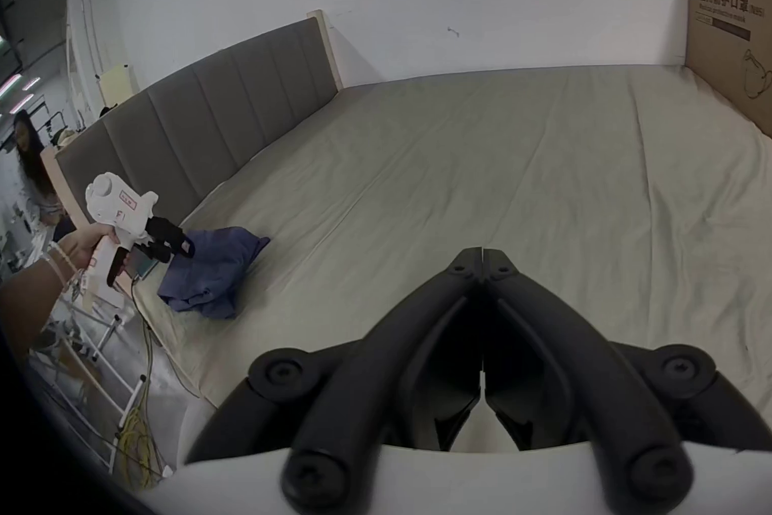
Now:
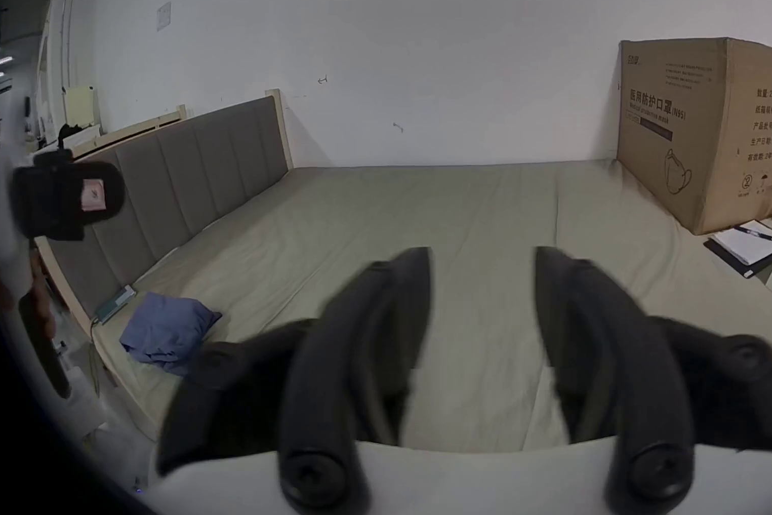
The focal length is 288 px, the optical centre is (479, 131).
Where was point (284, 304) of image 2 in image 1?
[340, 219]
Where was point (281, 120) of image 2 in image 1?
[326, 40]
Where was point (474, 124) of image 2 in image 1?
[535, 24]
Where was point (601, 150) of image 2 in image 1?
[669, 55]
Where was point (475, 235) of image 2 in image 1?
[552, 131]
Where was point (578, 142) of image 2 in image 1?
[645, 45]
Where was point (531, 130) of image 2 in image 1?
[597, 30]
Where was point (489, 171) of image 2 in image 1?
[555, 73]
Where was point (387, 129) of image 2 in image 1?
[441, 36]
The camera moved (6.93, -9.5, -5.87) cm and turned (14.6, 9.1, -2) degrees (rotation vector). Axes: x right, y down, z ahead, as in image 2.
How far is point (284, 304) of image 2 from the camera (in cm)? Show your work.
Same point in image 1: (340, 219)
Lens distortion: too large to triangulate
Depth by eye ≈ 42.2 cm
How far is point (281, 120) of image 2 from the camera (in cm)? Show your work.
Same point in image 1: (326, 40)
Lens distortion: too large to triangulate
Depth by eye ≈ 115.6 cm
